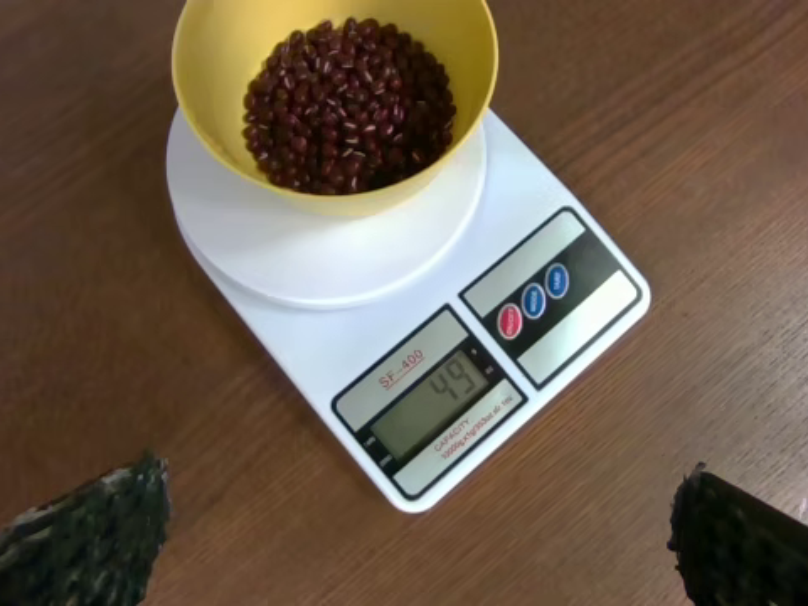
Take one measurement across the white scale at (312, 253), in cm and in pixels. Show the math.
Physical size ≈ 15.1 cm
Opposite edges: (263, 346), (511, 134)
Size in the image = √((511 − 263)² + (346 − 134)²) = 326 px
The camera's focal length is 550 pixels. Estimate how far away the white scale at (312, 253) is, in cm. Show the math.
Depth = focal length × physical size / size in the image = 550 × 15.1 / 326 = 25.5 cm
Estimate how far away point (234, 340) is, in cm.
26.1
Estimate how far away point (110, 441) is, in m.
0.250
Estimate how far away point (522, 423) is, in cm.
24.0
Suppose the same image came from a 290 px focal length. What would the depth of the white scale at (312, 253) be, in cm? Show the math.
Depth = focal length × physical size / size in the image = 290 × 15.1 / 326 = 13.4 cm
